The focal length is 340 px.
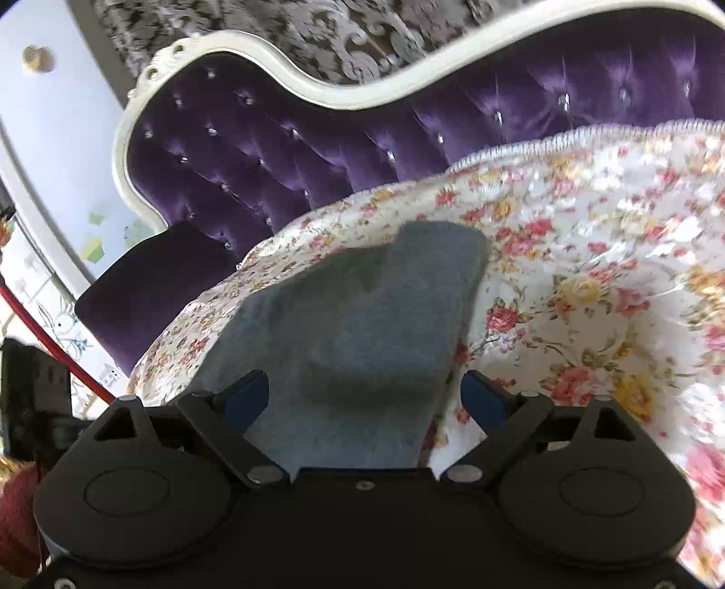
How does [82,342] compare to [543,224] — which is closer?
[543,224]

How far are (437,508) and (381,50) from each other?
1.961 feet

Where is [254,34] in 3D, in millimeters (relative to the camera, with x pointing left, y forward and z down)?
(225, 498, -527)

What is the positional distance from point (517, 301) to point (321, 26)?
53.9 centimetres

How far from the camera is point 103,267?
0.694m

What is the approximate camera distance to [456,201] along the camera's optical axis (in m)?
0.353

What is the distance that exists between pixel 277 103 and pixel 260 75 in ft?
0.249

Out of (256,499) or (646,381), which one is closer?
(256,499)

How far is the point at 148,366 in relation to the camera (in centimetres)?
47.8

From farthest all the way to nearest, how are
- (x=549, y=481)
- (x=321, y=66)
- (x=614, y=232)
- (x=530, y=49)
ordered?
(x=321, y=66) → (x=530, y=49) → (x=614, y=232) → (x=549, y=481)

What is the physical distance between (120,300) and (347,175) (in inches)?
20.20

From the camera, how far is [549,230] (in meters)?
0.235

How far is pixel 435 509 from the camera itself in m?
0.048

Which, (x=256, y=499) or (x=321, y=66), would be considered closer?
(x=256, y=499)

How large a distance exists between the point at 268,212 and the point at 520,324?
1.944 feet

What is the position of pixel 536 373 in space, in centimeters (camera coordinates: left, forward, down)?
(-8.9, 15.8, 4.0)

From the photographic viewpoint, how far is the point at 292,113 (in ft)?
1.822

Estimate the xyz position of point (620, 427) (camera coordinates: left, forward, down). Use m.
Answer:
(-0.066, 0.064, 0.034)

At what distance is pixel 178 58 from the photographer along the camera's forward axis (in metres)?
0.547

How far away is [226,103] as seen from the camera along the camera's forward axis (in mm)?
557

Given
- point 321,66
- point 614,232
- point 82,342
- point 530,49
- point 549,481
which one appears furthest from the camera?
point 82,342

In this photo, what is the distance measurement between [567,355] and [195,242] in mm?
712

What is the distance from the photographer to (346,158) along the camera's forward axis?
55.6 centimetres
